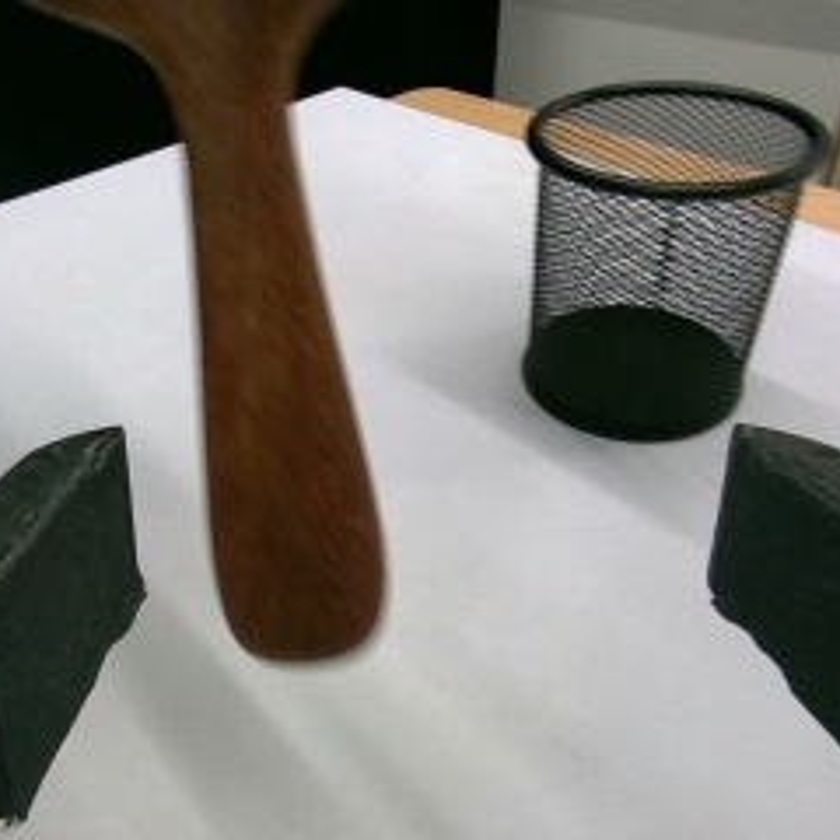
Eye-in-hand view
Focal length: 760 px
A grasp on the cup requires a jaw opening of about 75 mm.
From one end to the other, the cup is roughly 124 mm.
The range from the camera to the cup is 264 mm.
